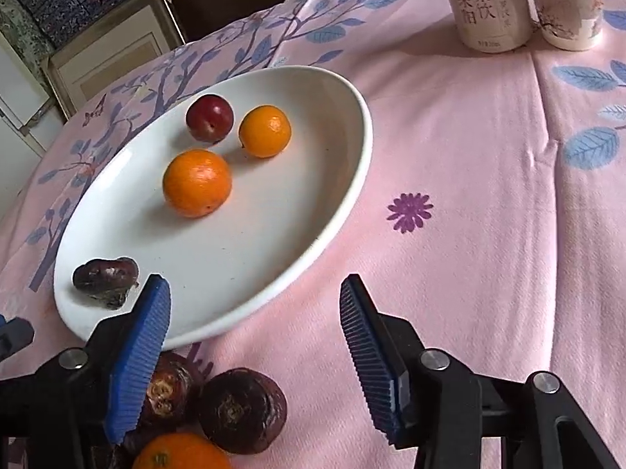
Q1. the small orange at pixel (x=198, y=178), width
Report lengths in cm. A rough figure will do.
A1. 5cm.

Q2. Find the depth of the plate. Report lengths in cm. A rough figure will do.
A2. 24cm.

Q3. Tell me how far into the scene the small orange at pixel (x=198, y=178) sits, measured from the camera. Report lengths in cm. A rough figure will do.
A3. 25cm.

